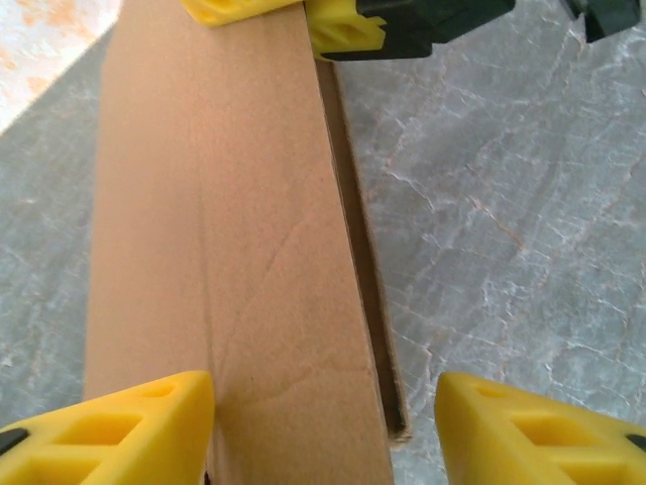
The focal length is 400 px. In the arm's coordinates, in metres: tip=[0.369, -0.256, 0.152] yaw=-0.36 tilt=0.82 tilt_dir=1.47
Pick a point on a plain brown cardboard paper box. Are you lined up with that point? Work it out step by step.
Plain brown cardboard paper box: pixel (227, 273)
Spot straight below the gripper: (323, 390)
Error right in the picture: about -0.025 m
Error up in the picture: about 0.029 m
Picture right, in the arm's axes = (cos(yaw), sin(yaw)) = (cos(-0.36), sin(-0.36)) = (0.936, -0.352)
Picture up, in the arm's axes = (-sin(yaw), cos(yaw)) = (0.352, 0.936)
Move = error right * picture right + error up * picture up = -0.025 * (0.936, -0.352) + 0.029 * (0.352, 0.936) = (-0.013, 0.036) m
Goal = tip + move = (0.369, -0.256) + (-0.013, 0.036) = (0.356, -0.220) m
Distance to move = sqrt((-0.013)^2 + 0.036^2) = 0.038 m
Lined up (within 0.02 m)? 0.038 >= 0.02, so no
